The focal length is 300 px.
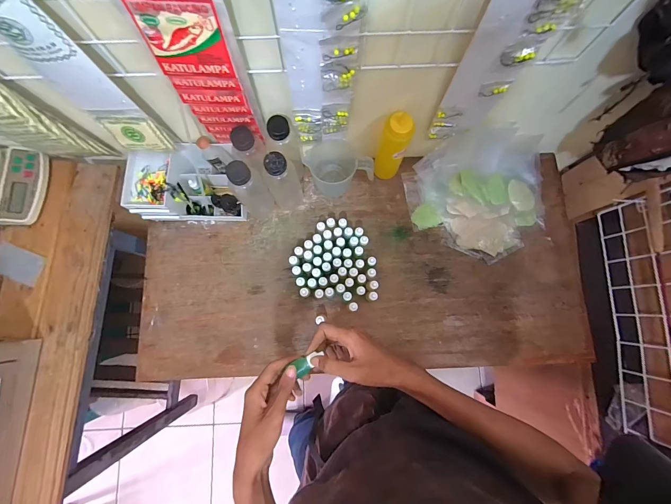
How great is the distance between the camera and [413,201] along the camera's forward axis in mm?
700

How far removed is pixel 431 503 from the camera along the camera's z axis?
0.264 meters

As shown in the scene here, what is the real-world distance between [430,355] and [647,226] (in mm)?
494

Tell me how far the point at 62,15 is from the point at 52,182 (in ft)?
1.251

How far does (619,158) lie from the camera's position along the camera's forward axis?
480mm

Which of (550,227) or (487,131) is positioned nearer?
(487,131)

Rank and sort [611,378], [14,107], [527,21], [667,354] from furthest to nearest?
[611,378], [667,354], [14,107], [527,21]

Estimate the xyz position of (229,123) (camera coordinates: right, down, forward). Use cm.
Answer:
(-19.1, -23.0, 53.2)

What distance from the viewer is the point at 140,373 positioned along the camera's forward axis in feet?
2.079

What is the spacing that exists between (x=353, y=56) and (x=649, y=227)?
2.138ft

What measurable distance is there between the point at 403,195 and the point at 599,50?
1.272ft

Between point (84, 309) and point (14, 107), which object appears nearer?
point (14, 107)

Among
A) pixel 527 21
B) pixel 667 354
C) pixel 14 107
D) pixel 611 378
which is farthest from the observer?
pixel 611 378

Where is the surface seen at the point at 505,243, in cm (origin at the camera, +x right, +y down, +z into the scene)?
(38.5, -2.0, 67.3)

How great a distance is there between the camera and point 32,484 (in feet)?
1.704

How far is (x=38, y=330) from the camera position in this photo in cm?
56.4

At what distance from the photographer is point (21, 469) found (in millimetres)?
522

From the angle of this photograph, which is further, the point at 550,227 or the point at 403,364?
the point at 550,227

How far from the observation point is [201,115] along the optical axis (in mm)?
510

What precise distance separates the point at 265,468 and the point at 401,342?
1.194 feet

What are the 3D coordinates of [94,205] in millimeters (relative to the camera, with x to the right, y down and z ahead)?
(-492, -96, 606)

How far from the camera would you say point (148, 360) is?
63.5 cm

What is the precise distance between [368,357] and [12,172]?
762 millimetres
